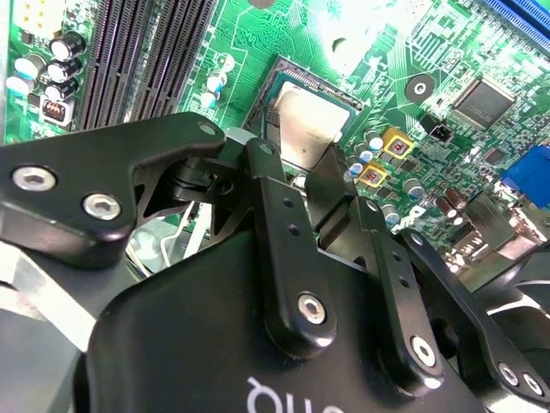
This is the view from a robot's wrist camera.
- depth to the socket at (320, 86): 14.1 cm.
- camera-to-pixel (540, 163) distance: 15.5 cm.
- depth at pixel (137, 38): 12.7 cm.
- further back: pixel (49, 98) or pixel (77, 260): Pixel (49, 98).
- camera-to-pixel (38, 394) distance: 19.6 cm.
- pixel (192, 119) z distance from camera: 11.2 cm.
